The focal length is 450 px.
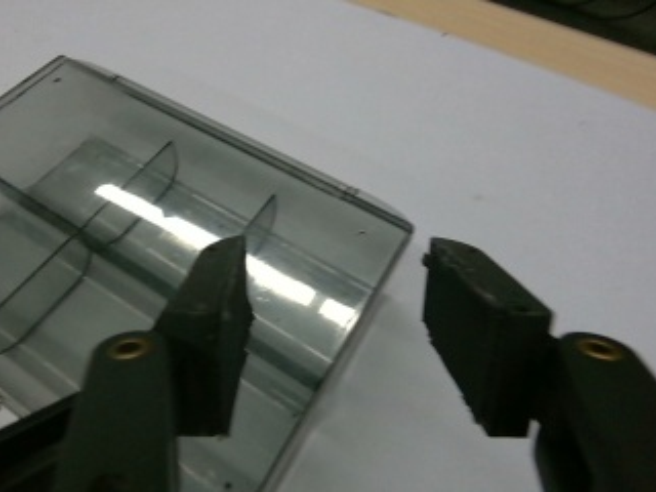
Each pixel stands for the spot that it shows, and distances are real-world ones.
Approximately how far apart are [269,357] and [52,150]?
0.541 ft

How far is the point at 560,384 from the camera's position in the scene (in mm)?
67

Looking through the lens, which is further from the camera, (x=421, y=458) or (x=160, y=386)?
(x=421, y=458)

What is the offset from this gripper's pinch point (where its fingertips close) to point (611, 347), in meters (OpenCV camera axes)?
(0.041, 0.009, -0.043)

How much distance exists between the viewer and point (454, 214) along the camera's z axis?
9.11 inches

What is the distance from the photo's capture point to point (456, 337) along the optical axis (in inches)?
3.39

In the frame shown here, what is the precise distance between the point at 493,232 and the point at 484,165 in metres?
0.044

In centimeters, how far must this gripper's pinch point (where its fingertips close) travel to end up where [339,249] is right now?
10.4

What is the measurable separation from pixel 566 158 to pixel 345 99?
130mm

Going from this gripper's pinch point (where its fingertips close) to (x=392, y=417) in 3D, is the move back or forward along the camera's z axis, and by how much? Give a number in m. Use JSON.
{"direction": "forward", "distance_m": 0.066}

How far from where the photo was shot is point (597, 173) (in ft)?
0.831

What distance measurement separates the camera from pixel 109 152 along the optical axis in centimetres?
23.4

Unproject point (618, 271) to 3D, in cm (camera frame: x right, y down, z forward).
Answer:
(13.9, 1.2, 22.2)

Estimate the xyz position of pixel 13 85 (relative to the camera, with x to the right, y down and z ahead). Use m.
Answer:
(-0.189, -0.097, 0.255)

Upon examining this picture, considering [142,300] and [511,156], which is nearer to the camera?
[142,300]

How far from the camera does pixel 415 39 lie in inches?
11.91

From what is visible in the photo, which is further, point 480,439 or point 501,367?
point 480,439

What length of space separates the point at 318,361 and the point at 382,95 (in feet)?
0.553

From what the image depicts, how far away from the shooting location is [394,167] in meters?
0.245

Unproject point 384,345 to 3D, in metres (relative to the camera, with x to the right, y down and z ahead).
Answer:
(0.024, 0.043, 0.194)

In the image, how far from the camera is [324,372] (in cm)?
18.6

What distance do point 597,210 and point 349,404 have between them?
0.547 feet

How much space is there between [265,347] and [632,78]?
0.318m

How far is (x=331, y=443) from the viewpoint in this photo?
0.172 metres

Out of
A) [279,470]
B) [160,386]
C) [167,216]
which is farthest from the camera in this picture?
[167,216]

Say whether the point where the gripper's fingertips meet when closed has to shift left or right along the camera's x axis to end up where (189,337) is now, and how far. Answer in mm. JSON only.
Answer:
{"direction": "left", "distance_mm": 24}

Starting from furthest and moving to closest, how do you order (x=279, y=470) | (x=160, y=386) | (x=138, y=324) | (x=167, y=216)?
(x=167, y=216) > (x=138, y=324) > (x=279, y=470) > (x=160, y=386)
